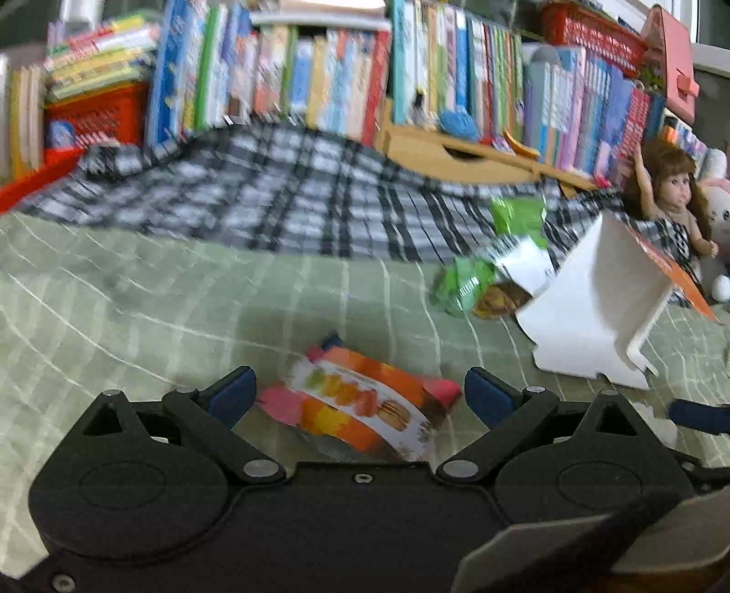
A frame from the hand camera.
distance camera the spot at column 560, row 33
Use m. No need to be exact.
Depth: 0.39 m.

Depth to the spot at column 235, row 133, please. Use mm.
Estimated at 421 mm.

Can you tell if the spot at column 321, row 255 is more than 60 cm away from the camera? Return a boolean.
False

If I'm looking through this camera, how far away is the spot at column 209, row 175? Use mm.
390 mm, roughly.

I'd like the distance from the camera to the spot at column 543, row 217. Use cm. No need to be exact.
I'd estimate 23 cm.

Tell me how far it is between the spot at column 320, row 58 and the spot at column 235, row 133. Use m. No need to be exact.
Close to 0.17 m.

